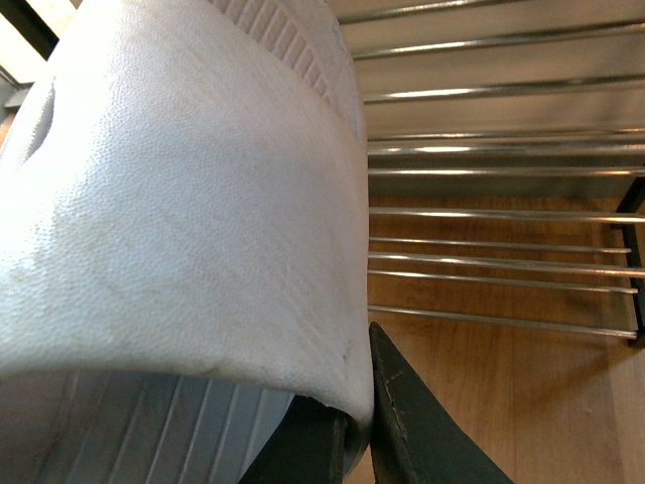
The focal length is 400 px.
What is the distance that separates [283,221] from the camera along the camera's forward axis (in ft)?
0.225

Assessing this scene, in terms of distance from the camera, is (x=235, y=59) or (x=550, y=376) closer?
(x=235, y=59)

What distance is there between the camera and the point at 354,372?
74mm

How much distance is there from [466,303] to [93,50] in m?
0.579

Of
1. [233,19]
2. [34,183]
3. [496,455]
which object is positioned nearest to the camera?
[34,183]

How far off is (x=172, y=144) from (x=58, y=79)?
28 mm

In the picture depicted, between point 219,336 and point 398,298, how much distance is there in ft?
1.866

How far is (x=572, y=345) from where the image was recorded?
52.0cm

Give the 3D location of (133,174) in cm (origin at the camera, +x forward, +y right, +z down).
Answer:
(6.1, -2.9, -1.1)

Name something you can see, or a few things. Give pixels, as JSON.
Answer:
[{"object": "rack", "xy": [504, 212]}]

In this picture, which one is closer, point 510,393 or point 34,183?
point 34,183

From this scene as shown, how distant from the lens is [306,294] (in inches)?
2.68

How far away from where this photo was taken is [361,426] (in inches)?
2.83

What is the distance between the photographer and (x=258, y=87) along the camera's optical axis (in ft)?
0.257

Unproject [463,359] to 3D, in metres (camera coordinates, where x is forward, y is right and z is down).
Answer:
(0.546, 0.191, 0.154)

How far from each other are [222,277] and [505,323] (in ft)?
1.868

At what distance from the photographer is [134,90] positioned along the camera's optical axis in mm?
67

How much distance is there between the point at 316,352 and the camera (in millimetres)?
67
